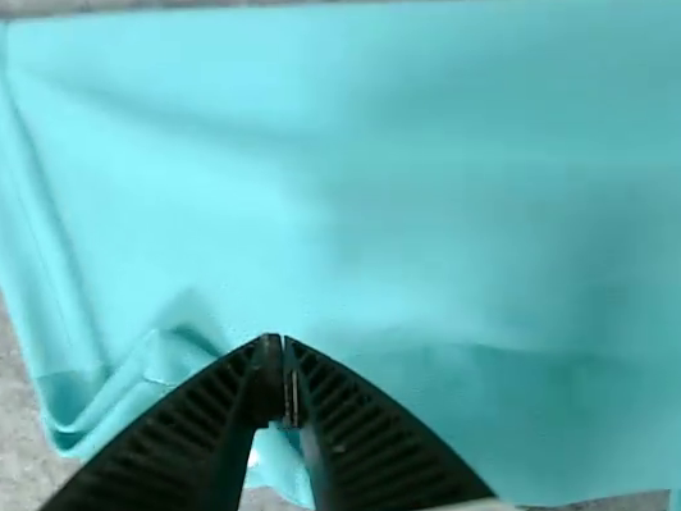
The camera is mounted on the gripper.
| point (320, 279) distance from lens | 15.2 centimetres |
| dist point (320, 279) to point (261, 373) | 4.2 centimetres |
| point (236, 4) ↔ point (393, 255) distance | 7.4 centimetres |
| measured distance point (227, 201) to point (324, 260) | 2.9 centimetres |
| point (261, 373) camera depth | 11.6 centimetres |
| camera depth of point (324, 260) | 15.1 centimetres |
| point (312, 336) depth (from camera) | 15.7 centimetres |
